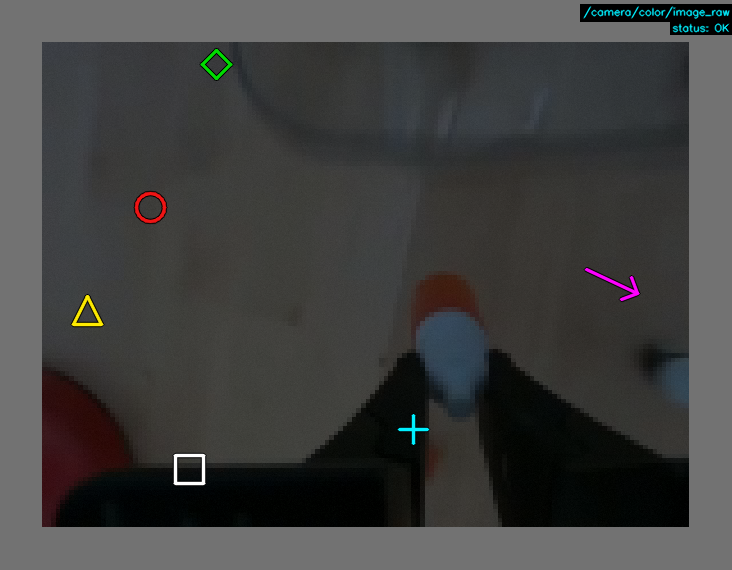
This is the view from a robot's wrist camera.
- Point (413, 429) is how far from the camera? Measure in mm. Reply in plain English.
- Roughly 67mm.
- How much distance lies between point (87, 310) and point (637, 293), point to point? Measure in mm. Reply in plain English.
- Best guess: 289mm.
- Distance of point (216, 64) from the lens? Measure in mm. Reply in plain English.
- It's 228mm away.
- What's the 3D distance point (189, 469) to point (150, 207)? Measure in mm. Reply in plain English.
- The distance is about 238mm.
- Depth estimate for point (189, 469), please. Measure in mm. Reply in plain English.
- Roughly 37mm.
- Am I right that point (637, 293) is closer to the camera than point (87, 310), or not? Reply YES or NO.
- YES.
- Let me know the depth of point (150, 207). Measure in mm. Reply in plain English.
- It's roughly 245mm from the lens.
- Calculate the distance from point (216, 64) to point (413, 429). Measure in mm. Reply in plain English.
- Best guess: 225mm.
